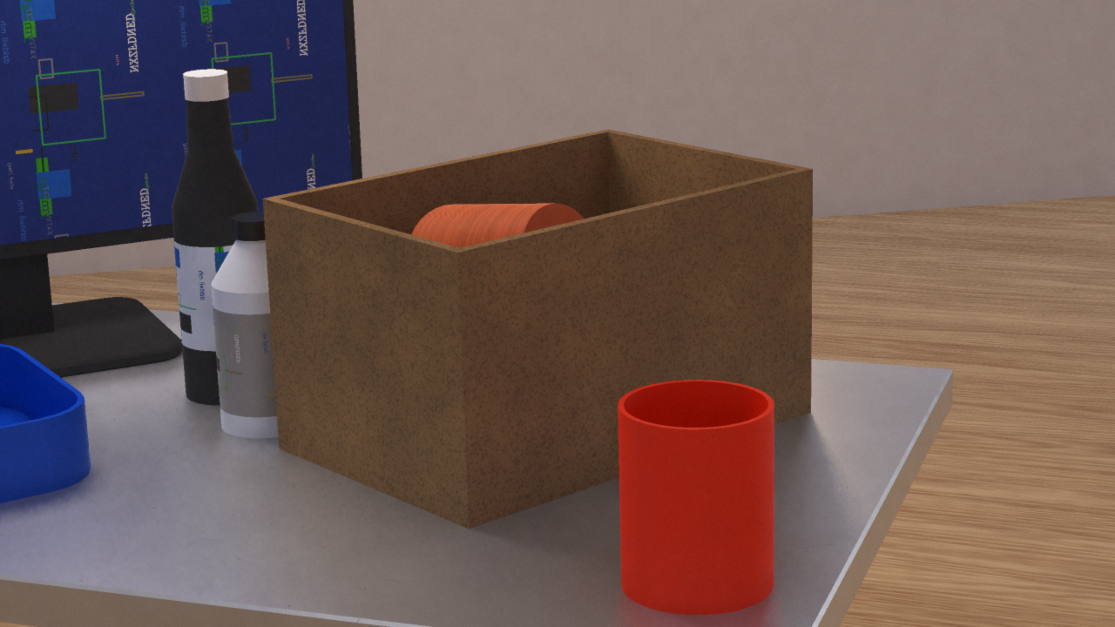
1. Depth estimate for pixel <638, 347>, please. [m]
1.35 meters
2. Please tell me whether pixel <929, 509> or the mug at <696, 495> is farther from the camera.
pixel <929, 509>
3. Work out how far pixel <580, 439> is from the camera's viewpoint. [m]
1.33 meters
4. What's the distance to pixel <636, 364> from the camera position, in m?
1.35 meters
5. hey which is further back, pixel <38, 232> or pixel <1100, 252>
pixel <1100, 252>
